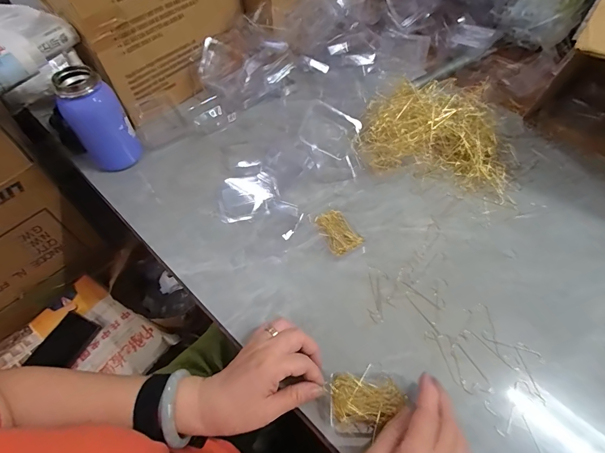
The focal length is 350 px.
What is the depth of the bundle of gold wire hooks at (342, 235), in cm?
47.5
